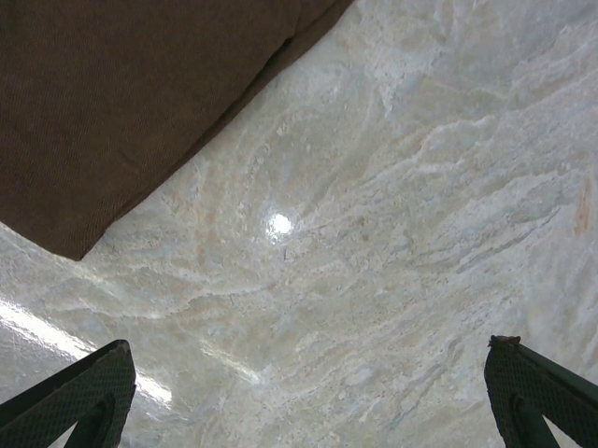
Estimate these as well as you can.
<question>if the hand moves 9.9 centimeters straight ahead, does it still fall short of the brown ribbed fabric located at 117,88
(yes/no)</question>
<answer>Yes</answer>
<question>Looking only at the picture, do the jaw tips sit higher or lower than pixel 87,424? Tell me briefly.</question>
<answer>The jaw tips are higher in the picture.</answer>
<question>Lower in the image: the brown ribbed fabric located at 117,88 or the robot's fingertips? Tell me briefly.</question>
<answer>The robot's fingertips are lower in the image.</answer>
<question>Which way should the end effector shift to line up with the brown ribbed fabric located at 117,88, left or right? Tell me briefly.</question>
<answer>Left, that's it.</answer>
